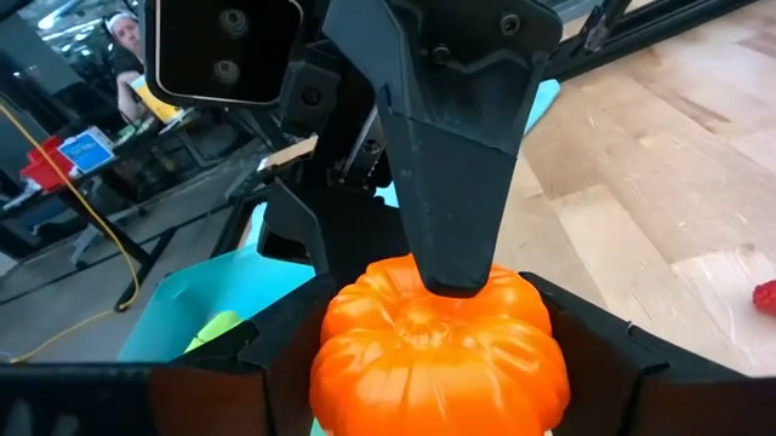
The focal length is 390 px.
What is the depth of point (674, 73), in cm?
39.8
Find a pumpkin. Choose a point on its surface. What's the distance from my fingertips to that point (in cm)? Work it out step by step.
Where the fingertips would meet: pixel (427, 290), depth ≈ 11.0 cm
Pumpkin: pixel (438, 365), depth ≈ 6.5 cm
Forward = object depth − fingertip depth = 6.5 − 11.0 = -4.5 cm
Right of the fingertips ≈ -0.2 cm
Down from the fingertips ≈ 0.5 cm
Total distance = √(forward² + right² + down²) = √((-4.5)² + (-0.2)² + 0.5²) = 4.5 cm
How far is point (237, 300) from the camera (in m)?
0.41
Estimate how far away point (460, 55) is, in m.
0.09
